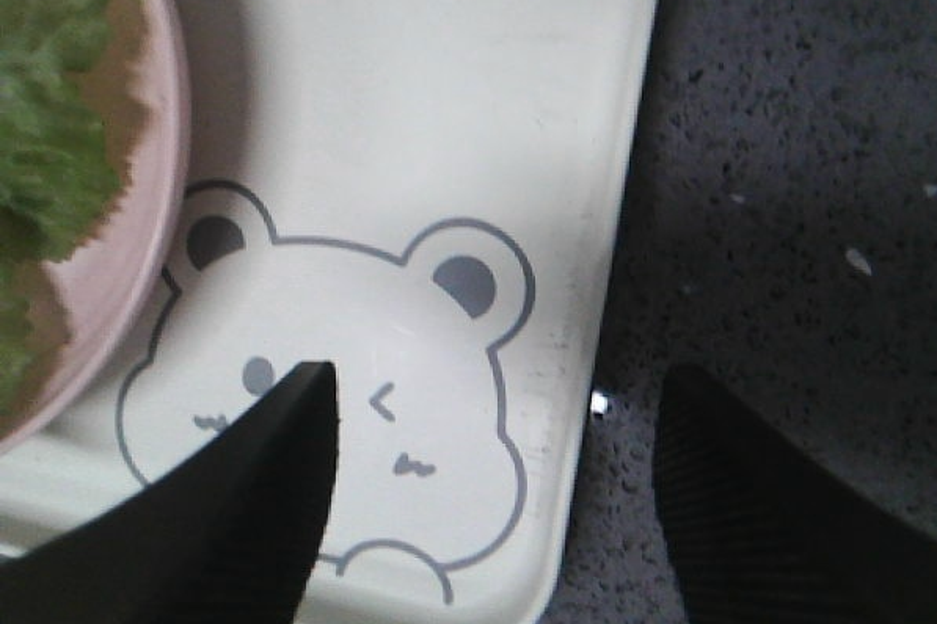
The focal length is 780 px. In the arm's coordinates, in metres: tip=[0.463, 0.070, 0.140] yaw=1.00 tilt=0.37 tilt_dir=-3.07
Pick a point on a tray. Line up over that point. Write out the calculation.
Tray: pixel (416, 47)
Where the gripper would land: (564, 327)
Offset right in the image ~ -0.041 m
Offset up in the image ~ 0.069 m
Image right, in the arm's axes = (cos(yaw), sin(yaw)) = (cos(1.00), sin(1.00)) = (0.540, 0.841)
Image up, in the arm's axes = (-sin(yaw), cos(yaw)) = (-0.841, 0.540)
Move = offset right * image right + offset up * image up = -0.041 * (0.540, 0.841) + 0.069 * (-0.841, 0.540) = (-0.080, 0.003) m
Target = tip + move = (0.463, 0.070) + (-0.080, 0.003) = (0.383, 0.073) m
Distance to move = sqrt((-0.080)**2 + 0.003**2) = 0.080 m
Lined up already (within 0.02 m)? 0.080 >= 0.02, so no
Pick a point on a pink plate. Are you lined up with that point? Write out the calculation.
Pink plate: pixel (102, 286)
Where the gripper would land: (564, 327)
Offset right in the image ~ -0.129 m
Offset up in the image ~ 0.004 m
Image right, in the arm's axes = (cos(yaw), sin(yaw)) = (cos(1.00), sin(1.00)) = (0.540, 0.841)
Image up, in the arm's axes = (-sin(yaw), cos(yaw)) = (-0.841, 0.540)
Move = offset right * image right + offset up * image up = -0.129 * (0.540, 0.841) + 0.004 * (-0.841, 0.540) = (-0.073, -0.106) m
Target = tip + move = (0.463, 0.070) + (-0.073, -0.106) = (0.390, -0.036) m
Distance to move = sqrt((-0.073)**2 + (-0.106)**2) = 0.129 m
Lined up (within 0.02 m)? 0.129 >= 0.02, so no
